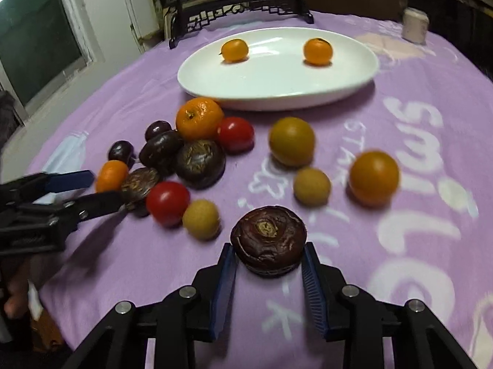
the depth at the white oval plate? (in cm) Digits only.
25.2

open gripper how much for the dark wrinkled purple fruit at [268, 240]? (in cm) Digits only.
3.9

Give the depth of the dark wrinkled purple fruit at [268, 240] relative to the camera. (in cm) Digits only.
11.4

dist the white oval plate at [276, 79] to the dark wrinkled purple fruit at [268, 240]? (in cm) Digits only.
21.3

